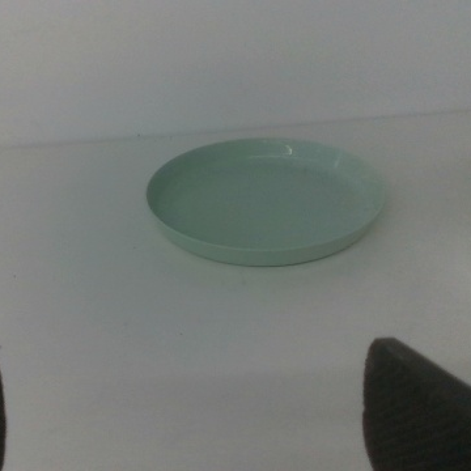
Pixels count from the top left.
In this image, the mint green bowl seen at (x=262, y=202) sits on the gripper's right.
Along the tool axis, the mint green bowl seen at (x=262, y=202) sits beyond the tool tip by 0.356 m.
